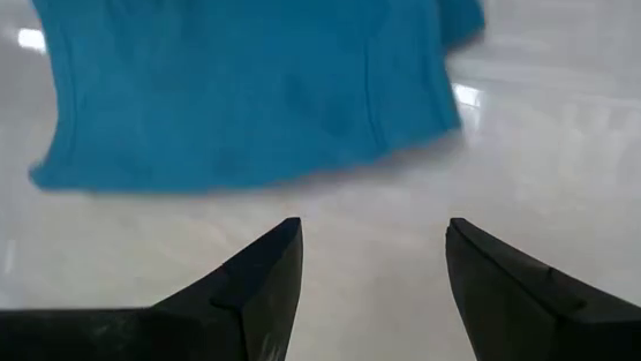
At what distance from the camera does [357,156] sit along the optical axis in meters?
0.196

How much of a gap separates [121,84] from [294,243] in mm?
228

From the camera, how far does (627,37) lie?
0.151 m

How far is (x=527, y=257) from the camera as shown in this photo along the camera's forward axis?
0.078 m

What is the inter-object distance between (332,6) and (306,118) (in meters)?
0.062

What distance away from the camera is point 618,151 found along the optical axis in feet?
0.497

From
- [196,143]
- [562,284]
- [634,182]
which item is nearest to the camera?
[562,284]

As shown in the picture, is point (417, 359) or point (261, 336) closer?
point (261, 336)

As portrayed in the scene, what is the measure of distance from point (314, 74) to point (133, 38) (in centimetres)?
13.9

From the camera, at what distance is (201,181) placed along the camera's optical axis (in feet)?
0.768

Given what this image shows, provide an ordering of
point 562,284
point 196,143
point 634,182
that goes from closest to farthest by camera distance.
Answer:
point 562,284 < point 634,182 < point 196,143

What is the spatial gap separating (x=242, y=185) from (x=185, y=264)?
0.214 feet

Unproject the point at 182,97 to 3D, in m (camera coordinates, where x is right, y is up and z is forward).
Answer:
(-0.088, 0.053, 0.241)

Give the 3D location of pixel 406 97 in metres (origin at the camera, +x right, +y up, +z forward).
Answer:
(0.043, 0.042, 0.186)

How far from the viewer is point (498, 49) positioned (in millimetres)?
170

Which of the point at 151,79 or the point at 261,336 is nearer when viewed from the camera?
the point at 261,336

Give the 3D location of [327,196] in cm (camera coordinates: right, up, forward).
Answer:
(0.4, -0.9, 20.2)

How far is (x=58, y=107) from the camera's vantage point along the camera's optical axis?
0.283 m

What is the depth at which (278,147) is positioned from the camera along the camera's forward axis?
0.700 feet

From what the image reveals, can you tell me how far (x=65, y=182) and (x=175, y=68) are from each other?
0.412 feet

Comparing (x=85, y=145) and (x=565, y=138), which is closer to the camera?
(x=565, y=138)

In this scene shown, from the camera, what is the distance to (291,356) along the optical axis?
21.0cm

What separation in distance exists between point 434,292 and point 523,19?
13.6cm
